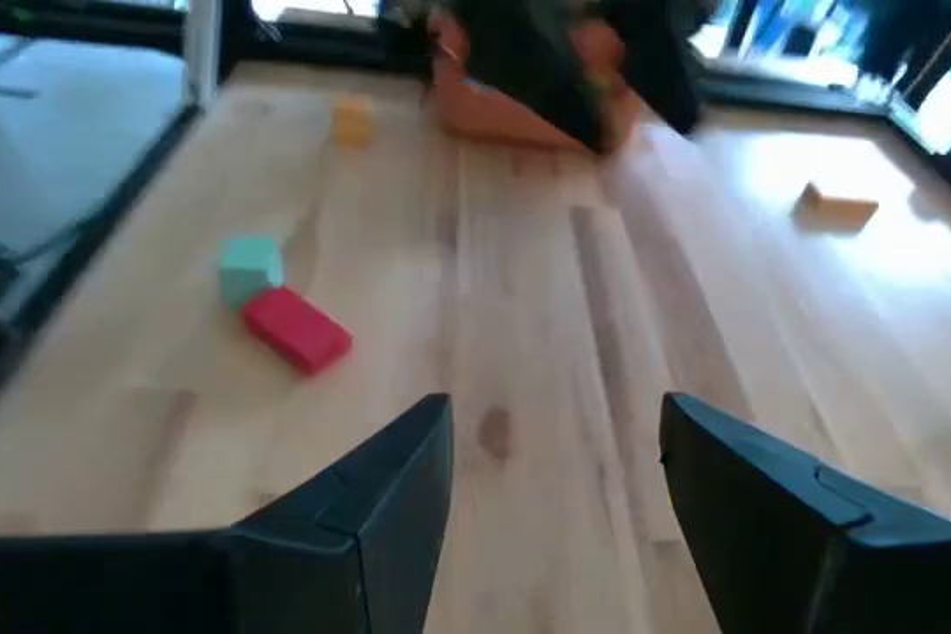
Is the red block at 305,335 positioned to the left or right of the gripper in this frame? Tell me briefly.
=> The red block at 305,335? left.
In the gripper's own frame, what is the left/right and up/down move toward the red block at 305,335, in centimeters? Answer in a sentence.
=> Move the gripper 12.4 centimeters left and 6.5 centimeters down.
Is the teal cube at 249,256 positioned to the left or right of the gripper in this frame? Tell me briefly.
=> The teal cube at 249,256? left.
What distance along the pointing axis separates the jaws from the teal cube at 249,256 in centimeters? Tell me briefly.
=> About 22.8 centimeters, forward only.
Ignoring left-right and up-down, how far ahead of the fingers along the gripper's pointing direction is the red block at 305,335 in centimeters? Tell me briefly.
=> Roughly 19.8 centimeters ahead of the tips.
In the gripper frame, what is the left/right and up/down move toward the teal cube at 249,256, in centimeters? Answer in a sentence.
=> Aligning the claw with the teal cube at 249,256 in the gripper's own frame takes 16.3 centimeters left and 2.8 centimeters down.
